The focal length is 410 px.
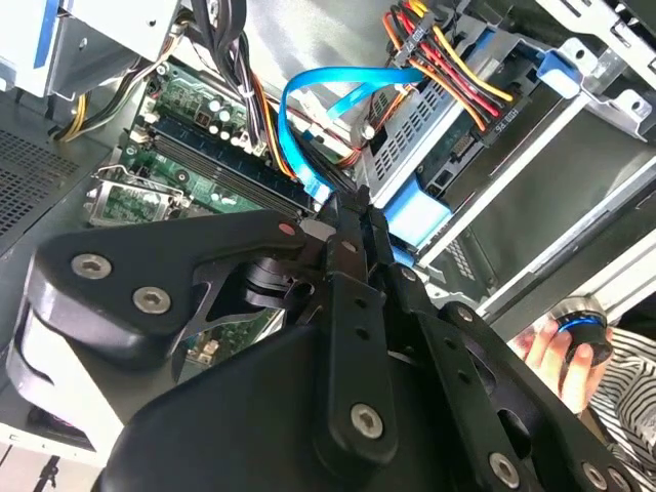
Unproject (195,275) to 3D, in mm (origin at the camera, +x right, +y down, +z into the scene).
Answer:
(-27, 7, 85)

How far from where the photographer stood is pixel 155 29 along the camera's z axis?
145 mm

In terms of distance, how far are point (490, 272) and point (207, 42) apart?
216 mm

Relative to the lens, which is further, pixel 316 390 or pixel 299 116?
pixel 299 116

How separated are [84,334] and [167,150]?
0.27m

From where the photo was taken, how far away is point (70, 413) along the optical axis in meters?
0.07

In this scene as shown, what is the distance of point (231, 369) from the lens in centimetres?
6.9

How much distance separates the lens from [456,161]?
0.613ft

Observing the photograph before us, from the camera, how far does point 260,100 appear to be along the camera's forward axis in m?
0.25

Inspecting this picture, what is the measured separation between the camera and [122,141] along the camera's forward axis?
1.070 feet

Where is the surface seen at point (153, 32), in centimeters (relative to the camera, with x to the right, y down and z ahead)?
(-6.2, -7.6, 14.5)

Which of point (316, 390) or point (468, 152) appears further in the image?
point (468, 152)

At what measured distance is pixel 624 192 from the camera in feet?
0.59

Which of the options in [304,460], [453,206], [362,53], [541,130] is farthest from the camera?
[362,53]

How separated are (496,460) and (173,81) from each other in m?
0.31

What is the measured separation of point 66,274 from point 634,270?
0.51 meters

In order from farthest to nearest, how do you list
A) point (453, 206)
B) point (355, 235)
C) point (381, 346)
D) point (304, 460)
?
1. point (453, 206)
2. point (355, 235)
3. point (381, 346)
4. point (304, 460)

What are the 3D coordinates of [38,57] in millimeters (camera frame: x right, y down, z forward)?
(-104, -67, 145)

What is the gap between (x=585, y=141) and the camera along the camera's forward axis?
231mm

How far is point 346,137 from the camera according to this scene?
0.28 metres

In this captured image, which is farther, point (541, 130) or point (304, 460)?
point (541, 130)

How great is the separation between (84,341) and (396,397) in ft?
0.19

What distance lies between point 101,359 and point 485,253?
254 mm
